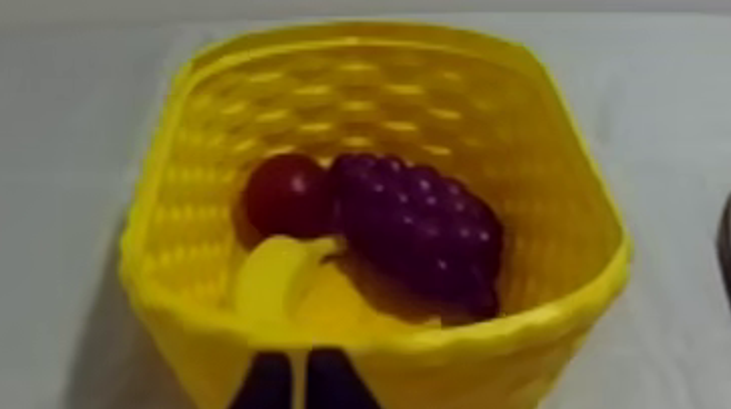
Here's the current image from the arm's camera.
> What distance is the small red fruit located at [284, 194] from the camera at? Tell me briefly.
Roughly 40.5cm.
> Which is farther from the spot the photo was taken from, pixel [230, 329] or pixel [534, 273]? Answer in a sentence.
Pixel [534, 273] is the more distant one.
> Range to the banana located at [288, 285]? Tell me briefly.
Looks like 37.1cm.
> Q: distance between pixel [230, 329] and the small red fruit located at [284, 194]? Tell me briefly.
Straight line: 17.1cm.
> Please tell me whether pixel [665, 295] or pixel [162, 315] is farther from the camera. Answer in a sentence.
The farther one is pixel [665, 295].
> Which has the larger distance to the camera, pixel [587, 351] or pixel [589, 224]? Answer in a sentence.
Pixel [587, 351] sits farther back.
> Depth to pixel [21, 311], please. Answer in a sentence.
Pixel [21, 311] sits about 39.4cm away.
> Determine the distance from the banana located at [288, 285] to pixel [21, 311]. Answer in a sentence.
I get 15.4cm.
